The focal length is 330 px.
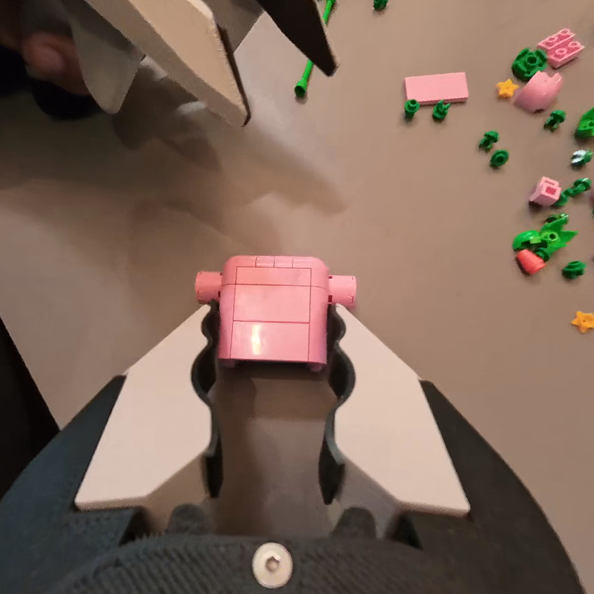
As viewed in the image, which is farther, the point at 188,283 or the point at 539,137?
the point at 539,137

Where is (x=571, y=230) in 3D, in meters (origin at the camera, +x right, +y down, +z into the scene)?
(0.136, -0.032, 0.181)

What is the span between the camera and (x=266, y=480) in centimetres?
14.5

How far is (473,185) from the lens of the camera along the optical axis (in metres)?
0.189

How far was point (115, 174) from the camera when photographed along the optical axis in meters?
0.191

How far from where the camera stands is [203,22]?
0.102 m

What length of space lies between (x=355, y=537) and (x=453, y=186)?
0.595 ft

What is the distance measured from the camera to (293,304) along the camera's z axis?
5.55 inches

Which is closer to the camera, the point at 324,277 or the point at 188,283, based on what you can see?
the point at 324,277

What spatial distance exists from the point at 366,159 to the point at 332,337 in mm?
113

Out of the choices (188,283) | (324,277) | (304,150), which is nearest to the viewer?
(324,277)

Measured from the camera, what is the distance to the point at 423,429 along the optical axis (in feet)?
0.249

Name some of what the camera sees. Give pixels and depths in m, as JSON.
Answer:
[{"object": "pink lego assembly", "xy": [273, 312], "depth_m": 0.140}]

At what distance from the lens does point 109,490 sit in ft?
0.188

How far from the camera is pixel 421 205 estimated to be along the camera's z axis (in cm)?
18.6

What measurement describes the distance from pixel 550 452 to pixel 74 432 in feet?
0.613

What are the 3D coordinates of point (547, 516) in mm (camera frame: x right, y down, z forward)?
(109, 96, 142)
